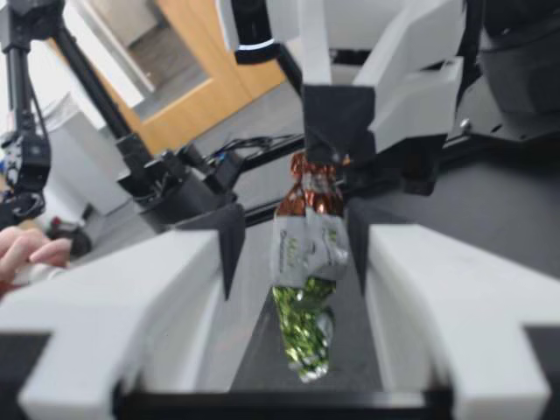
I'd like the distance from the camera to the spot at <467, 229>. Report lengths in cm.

52.3 centimetres

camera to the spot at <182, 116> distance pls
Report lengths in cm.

495.7 centimetres

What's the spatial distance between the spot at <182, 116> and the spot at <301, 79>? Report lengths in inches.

167.1 inches

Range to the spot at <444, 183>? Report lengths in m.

0.611 metres

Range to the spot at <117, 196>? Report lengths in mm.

4586 millimetres

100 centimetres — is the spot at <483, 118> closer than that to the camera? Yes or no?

yes

